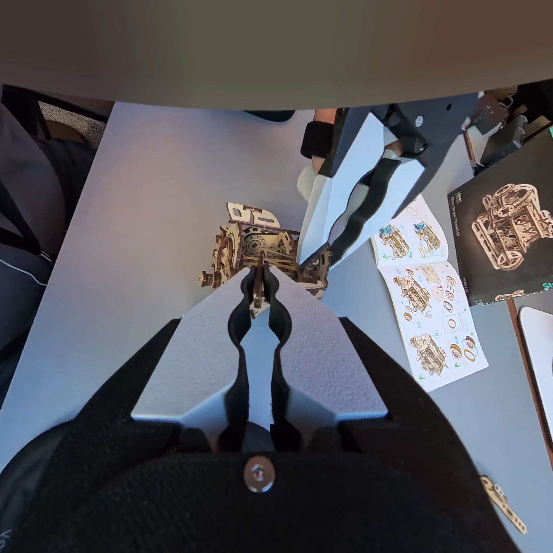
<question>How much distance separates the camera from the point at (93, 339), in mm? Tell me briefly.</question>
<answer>Maybe 182 millimetres.</answer>
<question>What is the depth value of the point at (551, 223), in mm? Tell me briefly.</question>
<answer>321 millimetres.</answer>
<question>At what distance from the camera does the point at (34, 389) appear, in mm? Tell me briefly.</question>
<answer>It's 158 millimetres away.</answer>
